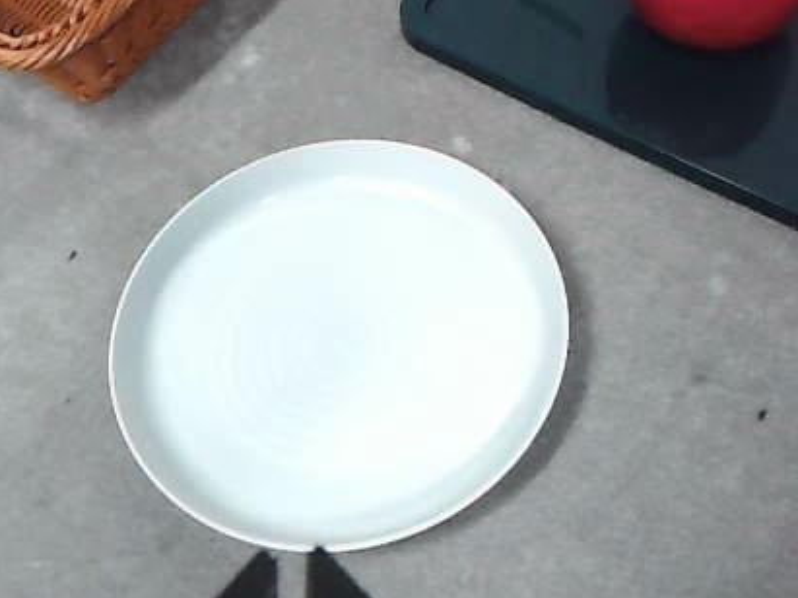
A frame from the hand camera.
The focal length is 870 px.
Give your best guess for how wide the plate is. Don't use digits.
Answer:
eighteen centimetres
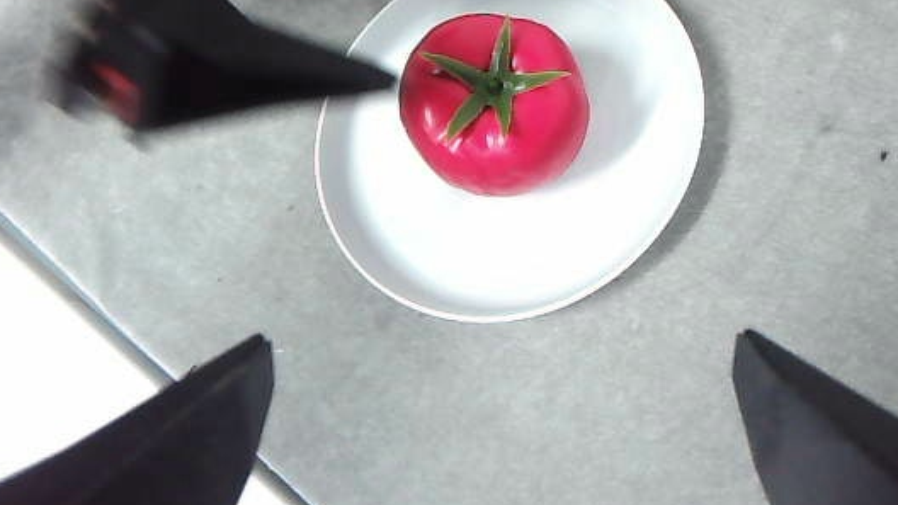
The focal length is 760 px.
Give your best guess for how wide the red tomato is. Don't use digits.
Answer:
eight centimetres
